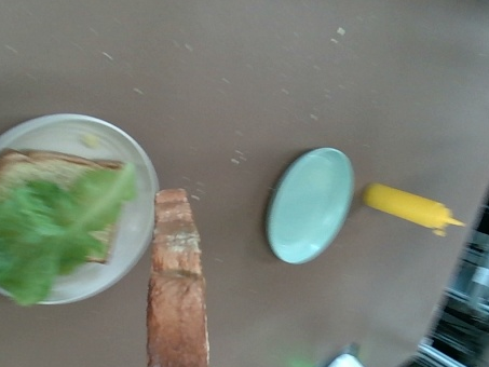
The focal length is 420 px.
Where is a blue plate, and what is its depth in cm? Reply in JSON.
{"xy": [309, 207], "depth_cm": 70.5}
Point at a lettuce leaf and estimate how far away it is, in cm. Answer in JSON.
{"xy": [30, 236], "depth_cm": 38.6}
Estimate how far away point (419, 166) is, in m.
0.936
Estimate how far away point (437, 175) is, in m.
1.023
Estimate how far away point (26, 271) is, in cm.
40.0
